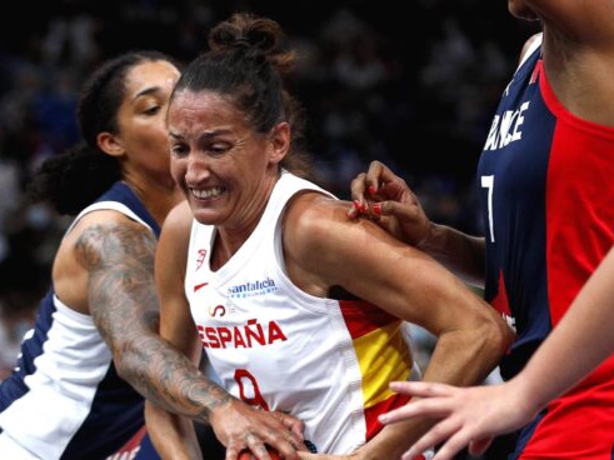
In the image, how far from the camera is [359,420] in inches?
130

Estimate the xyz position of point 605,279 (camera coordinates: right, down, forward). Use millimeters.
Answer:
(541, 89, 2094)

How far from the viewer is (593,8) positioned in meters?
2.70

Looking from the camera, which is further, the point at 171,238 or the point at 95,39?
the point at 95,39

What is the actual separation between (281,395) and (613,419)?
100 centimetres

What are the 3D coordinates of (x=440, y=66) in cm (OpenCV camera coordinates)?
(220, -268, 1891)

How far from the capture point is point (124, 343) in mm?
3854

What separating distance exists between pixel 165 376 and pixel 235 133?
0.82 metres

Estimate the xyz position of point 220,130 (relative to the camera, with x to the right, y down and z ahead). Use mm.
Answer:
(-251, -289, 3330)

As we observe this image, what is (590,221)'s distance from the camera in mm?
2880

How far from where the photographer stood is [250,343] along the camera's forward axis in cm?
334

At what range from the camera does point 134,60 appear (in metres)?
4.75

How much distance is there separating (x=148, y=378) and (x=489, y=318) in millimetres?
1179

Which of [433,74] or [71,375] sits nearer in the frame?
[71,375]

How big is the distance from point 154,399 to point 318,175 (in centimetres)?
94

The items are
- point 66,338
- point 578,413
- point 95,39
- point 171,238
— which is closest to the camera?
point 578,413

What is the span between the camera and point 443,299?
3.09m

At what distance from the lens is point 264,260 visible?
3310 millimetres

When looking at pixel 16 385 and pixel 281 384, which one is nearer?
pixel 281 384

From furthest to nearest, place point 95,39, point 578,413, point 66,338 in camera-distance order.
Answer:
1. point 95,39
2. point 66,338
3. point 578,413

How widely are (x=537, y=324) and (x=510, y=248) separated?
0.70 ft

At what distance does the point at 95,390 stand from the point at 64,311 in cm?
33

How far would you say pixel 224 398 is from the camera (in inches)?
134
